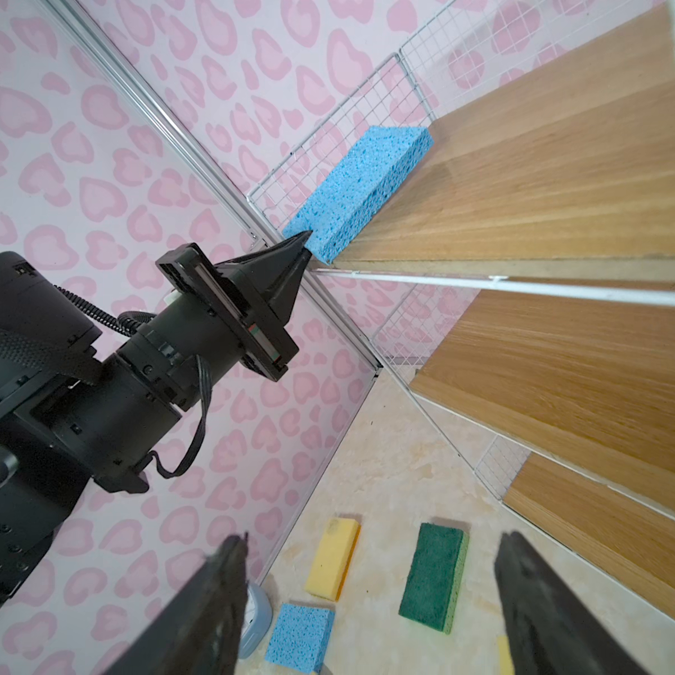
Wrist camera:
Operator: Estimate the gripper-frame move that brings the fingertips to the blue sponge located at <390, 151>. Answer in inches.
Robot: The gripper should go 0.8 in right, 3.1 in up and 10.1 in forward.
